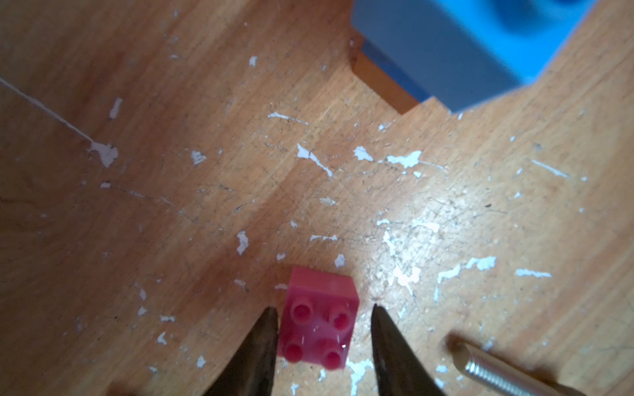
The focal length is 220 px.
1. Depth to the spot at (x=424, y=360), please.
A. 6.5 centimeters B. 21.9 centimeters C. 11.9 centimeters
C
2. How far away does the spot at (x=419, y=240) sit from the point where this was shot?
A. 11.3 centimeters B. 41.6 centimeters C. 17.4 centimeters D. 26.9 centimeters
A
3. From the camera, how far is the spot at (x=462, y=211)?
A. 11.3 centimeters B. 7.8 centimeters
A
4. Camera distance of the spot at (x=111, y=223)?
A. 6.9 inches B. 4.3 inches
B
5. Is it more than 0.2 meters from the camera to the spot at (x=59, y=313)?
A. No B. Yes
A
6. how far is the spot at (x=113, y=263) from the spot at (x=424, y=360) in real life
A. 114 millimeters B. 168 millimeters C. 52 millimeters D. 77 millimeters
B
